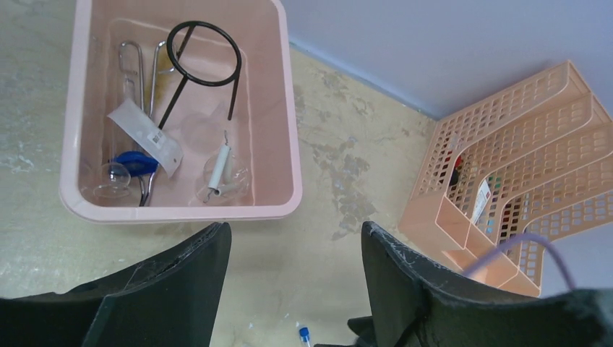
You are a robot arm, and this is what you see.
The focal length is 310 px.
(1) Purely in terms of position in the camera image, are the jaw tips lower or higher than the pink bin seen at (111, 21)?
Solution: lower
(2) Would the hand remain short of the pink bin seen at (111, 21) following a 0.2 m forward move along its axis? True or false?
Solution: true
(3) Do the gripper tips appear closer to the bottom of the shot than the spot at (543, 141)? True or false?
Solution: true
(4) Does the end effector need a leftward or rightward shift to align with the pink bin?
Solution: left
